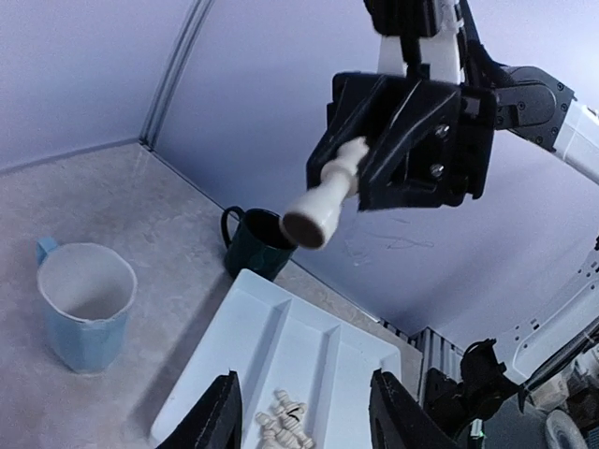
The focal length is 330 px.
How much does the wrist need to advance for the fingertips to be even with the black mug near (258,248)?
12.3 inches
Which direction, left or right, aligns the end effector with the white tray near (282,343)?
left
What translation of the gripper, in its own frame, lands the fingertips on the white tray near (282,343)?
0.9 inches left, 9.2 inches down and 9.5 inches forward
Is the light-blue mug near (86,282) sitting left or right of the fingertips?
left
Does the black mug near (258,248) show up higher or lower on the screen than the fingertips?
higher
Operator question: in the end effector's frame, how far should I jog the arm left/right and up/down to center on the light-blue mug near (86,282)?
7.6 inches left and 2.8 inches down
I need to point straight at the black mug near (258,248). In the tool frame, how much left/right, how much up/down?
2.1 inches left and 5.1 inches down
